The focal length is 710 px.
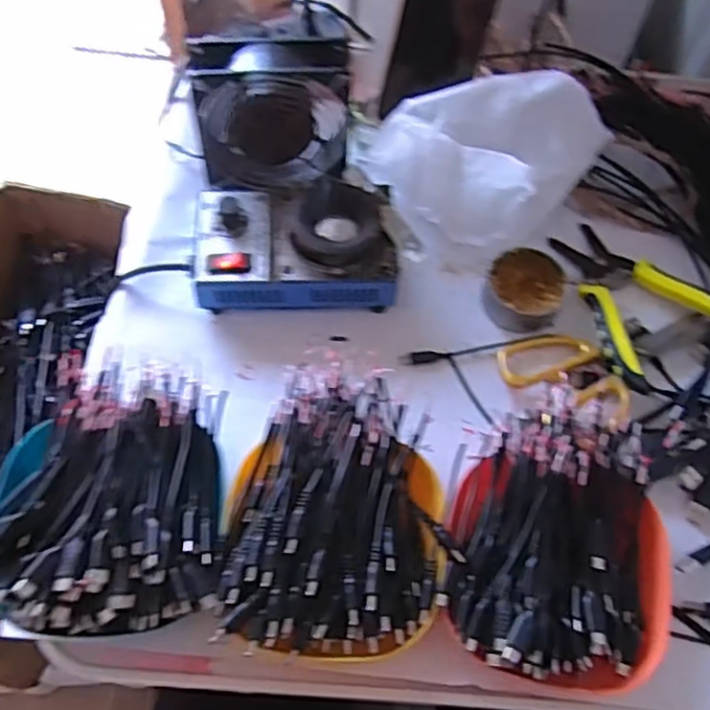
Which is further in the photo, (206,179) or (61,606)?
(206,179)

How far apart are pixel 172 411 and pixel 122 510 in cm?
7.1

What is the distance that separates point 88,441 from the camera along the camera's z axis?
44.3cm

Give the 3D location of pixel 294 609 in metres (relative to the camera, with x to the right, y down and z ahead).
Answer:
(-0.034, 0.143, 0.398)

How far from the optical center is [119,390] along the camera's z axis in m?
0.465

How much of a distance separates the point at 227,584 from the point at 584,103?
16.87 inches

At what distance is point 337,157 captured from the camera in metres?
0.585

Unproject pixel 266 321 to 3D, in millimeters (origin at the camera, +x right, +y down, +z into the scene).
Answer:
(-68, -26, 554)

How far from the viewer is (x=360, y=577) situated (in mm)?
406

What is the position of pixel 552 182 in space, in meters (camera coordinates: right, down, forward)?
(0.155, -0.136, 0.562)

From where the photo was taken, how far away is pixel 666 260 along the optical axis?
0.585 metres

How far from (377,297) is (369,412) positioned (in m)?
0.103

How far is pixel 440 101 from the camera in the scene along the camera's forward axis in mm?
575

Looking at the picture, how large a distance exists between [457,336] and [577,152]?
171 millimetres

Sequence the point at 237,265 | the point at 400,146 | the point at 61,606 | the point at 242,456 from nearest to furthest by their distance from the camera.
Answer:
1. the point at 61,606
2. the point at 242,456
3. the point at 237,265
4. the point at 400,146

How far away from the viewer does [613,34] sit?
0.721 m

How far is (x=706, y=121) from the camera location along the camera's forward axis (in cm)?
64.5

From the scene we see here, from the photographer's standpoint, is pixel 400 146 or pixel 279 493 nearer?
pixel 279 493

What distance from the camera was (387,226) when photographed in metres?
0.526

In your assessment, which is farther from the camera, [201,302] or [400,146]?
[400,146]

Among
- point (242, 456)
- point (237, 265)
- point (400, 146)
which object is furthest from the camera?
point (400, 146)

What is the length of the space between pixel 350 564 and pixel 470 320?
0.740 ft

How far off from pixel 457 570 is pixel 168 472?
185 mm
